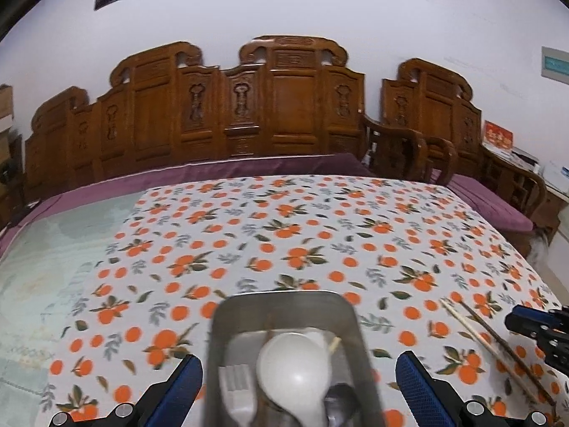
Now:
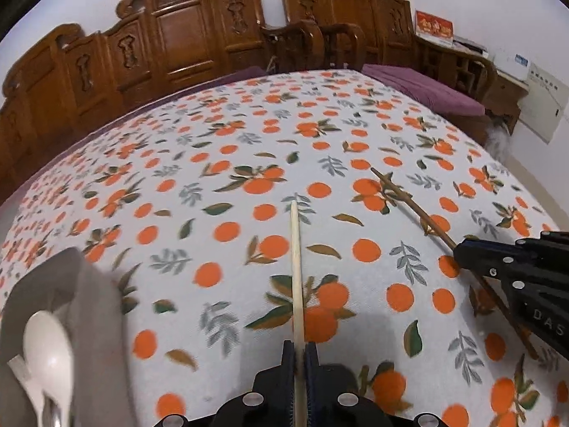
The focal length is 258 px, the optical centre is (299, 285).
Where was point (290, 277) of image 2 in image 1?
[454, 348]
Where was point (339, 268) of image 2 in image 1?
[474, 346]
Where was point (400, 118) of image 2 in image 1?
[488, 246]
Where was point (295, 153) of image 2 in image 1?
[436, 265]
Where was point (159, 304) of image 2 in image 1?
[376, 351]
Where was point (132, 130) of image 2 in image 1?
[278, 189]
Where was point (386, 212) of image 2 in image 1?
[491, 317]
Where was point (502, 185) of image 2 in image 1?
[547, 302]
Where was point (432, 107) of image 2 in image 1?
[496, 226]
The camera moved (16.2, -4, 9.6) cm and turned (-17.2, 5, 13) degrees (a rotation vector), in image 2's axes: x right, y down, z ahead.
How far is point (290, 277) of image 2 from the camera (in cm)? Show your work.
Match in image 1: (454, 348)
Lens distortion: too large to triangulate
Depth ~ 17.4 cm
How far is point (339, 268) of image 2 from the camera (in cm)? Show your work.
Match in image 1: (474, 346)
Lens distortion: too large to triangulate
Depth ~ 17.6 cm
